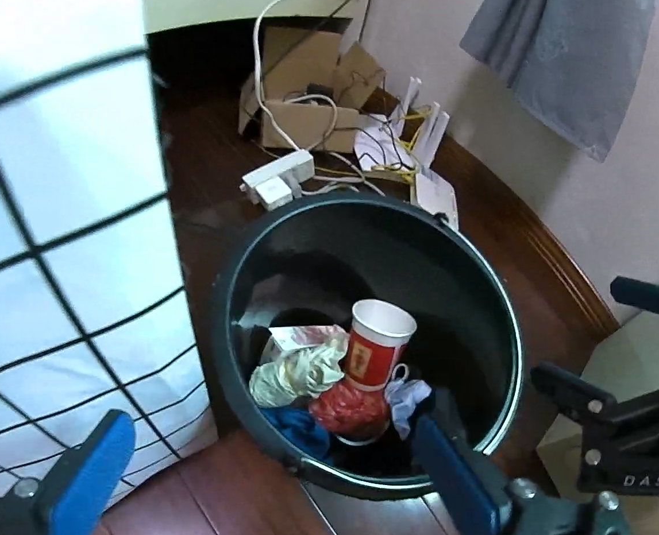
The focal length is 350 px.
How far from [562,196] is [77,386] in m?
0.826

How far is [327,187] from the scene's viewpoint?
2.183 feet

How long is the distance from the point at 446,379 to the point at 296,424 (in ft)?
0.537

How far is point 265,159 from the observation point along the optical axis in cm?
69.1

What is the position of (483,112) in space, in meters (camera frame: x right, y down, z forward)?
(0.360, -0.360, 0.694)

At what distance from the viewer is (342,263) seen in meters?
0.370

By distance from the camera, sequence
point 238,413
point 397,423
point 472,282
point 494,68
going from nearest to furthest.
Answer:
point 238,413
point 472,282
point 397,423
point 494,68

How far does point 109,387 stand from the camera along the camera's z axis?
11.4 cm

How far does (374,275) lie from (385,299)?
0.032 m

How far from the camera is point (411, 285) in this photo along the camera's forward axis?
359 mm

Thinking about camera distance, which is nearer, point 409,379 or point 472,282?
point 472,282

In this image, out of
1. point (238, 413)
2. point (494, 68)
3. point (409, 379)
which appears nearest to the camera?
point (238, 413)

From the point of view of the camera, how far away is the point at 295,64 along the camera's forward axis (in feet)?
2.591

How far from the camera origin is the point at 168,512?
0.298m

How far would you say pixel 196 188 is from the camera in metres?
0.609

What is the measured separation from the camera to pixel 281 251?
0.309m

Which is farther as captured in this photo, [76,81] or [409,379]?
[409,379]

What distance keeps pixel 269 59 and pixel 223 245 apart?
54.3cm

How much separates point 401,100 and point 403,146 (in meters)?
0.137

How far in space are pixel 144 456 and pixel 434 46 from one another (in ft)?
3.009

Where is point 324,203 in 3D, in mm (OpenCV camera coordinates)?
(-3, -54, 291)

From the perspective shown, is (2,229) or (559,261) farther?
(559,261)

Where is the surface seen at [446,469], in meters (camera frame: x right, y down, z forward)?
(0.035, 0.055, 0.083)
